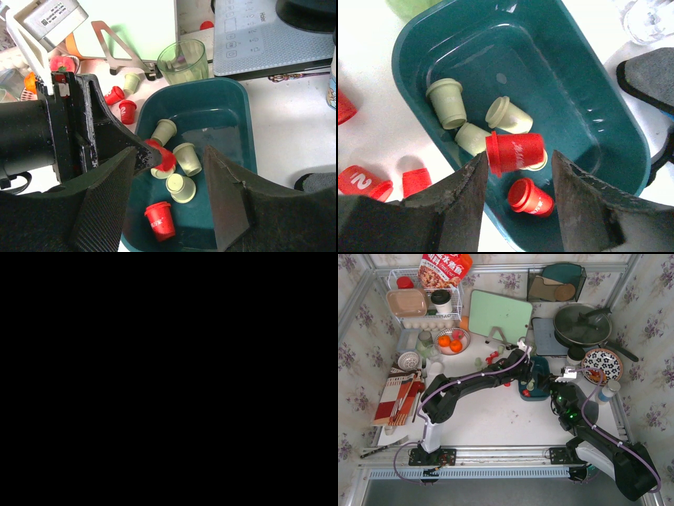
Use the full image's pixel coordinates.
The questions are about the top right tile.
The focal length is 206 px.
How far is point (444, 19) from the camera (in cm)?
18.1
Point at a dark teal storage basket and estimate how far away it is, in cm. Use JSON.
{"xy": [574, 94], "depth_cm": 24.4}
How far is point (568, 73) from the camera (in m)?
0.234
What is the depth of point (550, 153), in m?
0.246
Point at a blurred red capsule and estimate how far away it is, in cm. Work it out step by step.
Position in the image: (514, 152)
Opposite edges: (487, 155), (544, 147)
Apparent size = √((544 - 487)² + (155 - 147)²) = 58 px
Real size ≈ 4.1 cm
Distance from the camera = focal length × real size / apparent size = 206 × 4.1 / 58 = 14.6 cm
